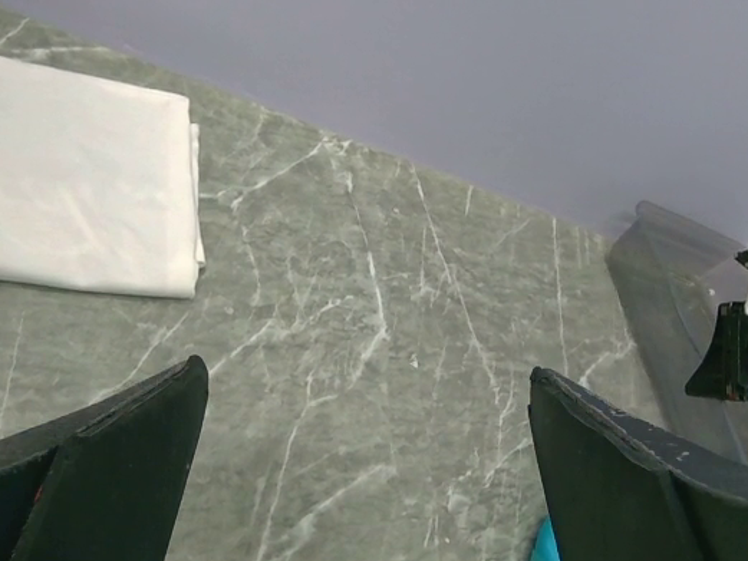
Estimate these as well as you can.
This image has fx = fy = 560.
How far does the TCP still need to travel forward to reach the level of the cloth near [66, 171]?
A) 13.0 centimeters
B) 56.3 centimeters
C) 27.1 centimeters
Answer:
C)
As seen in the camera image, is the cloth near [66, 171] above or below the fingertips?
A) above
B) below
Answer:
A)
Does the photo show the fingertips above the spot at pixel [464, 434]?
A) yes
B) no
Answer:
A)
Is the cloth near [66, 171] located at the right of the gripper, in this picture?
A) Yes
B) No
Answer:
B)
